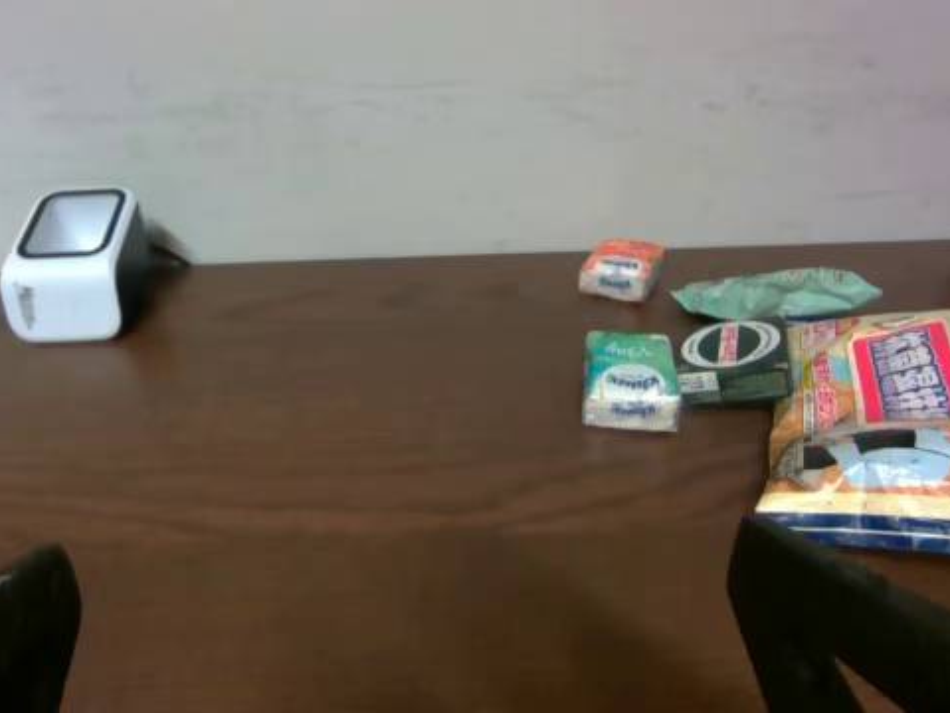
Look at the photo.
> Ignoring left-right and up-down, how far ahead of the fingers along the gripper's pointing direction is the snack bag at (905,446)?
18.0 centimeters
> Ignoring left-right and up-down, how far ahead of the fingers along the gripper's pointing direction is the white barcode scanner?
38.0 centimeters
> what's the side-to-side gap from the fingers to the white barcode scanner
23.0 centimeters to the left
> left or right for the snack bag
right
